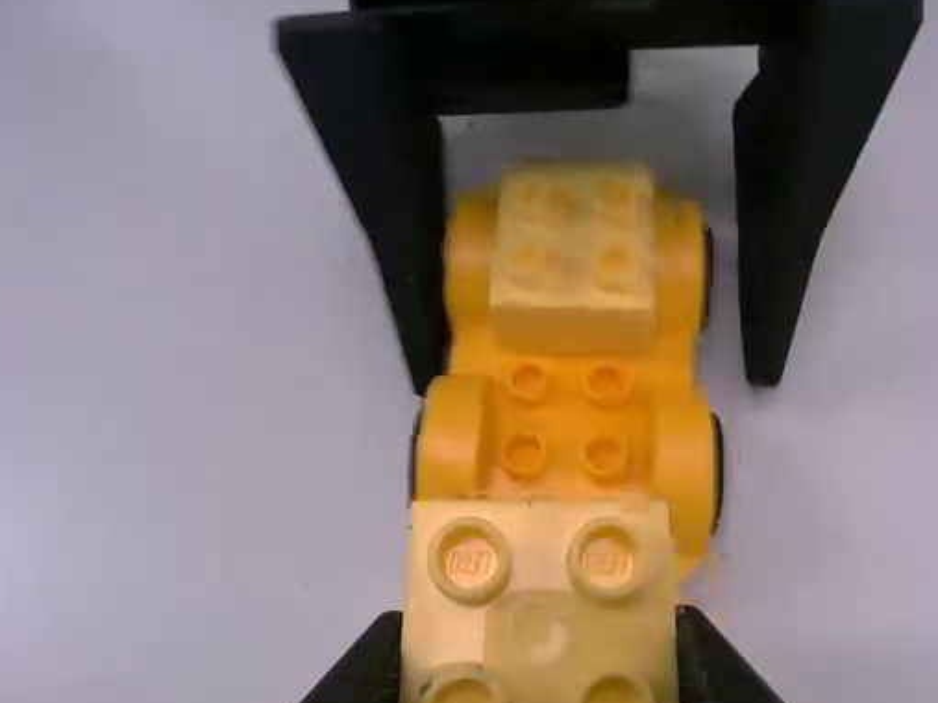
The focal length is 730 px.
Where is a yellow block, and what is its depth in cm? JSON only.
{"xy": [541, 679], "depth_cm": 8.1}
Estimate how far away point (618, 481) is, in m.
0.14
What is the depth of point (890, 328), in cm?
17.8
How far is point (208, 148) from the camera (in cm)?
21.4
